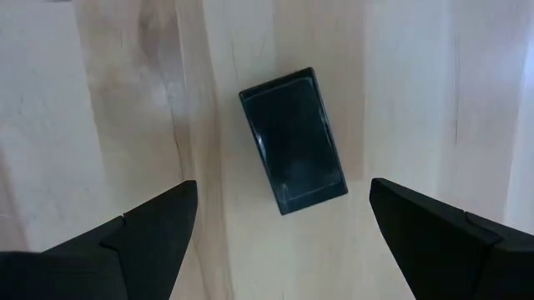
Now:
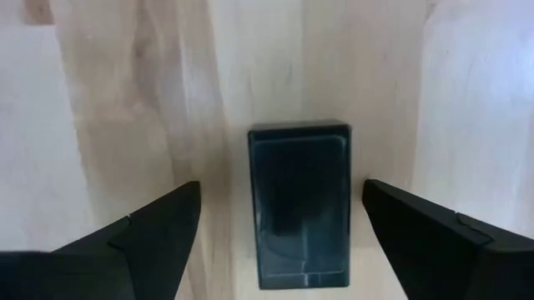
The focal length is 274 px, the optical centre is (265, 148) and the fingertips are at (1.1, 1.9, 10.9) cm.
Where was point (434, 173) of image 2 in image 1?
[380, 103]
